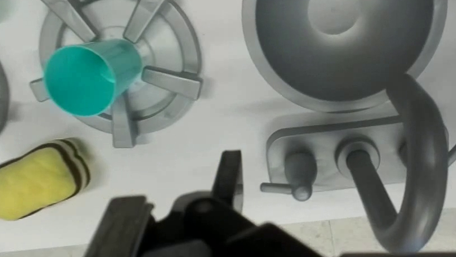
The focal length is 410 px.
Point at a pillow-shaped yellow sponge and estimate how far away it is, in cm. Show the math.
Position in the image: (31, 180)
Endpoints: (25, 153), (48, 206)
Size in the image = sqrt((48 - 25)^2 + (206 - 153)^2) = 58 px
Physical size ≈ 4.9 cm
Distance from the camera = focal length * physical size / size in the image = 410 * 4.9 / 58 = 34.6 cm
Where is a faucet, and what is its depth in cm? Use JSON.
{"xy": [426, 172], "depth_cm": 18.3}
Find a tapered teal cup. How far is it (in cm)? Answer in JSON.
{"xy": [120, 62], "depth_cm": 30.1}
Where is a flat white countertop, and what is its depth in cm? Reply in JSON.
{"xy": [226, 33], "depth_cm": 34.4}
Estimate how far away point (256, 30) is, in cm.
33.4
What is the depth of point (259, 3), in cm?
33.2
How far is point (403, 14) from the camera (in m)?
0.33
